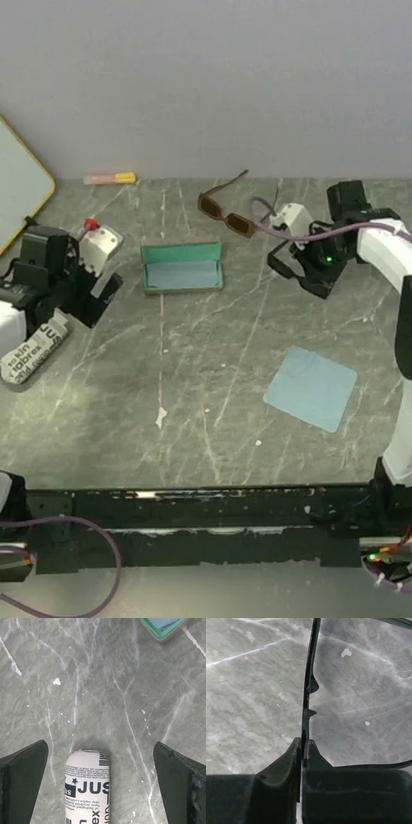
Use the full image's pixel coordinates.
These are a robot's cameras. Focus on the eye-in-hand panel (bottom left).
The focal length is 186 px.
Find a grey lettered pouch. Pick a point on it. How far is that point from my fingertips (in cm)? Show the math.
Where the fingertips would meet: at (99, 744), depth ≈ 14.9 cm
Grey lettered pouch: at (88, 789), depth ≈ 24.0 cm
Ahead = object depth - fingertip depth = 24.0 - 14.9 = 9.1 cm
Right of the fingertips ≈ -1.9 cm
Down from the fingertips ≈ 7.0 cm
Distance = √(ahead² + right² + down²) = √(9.1² + (-1.9)² + 7.0²) = 11.6 cm
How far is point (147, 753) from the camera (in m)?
0.252
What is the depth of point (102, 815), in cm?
24.2
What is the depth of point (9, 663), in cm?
29.9
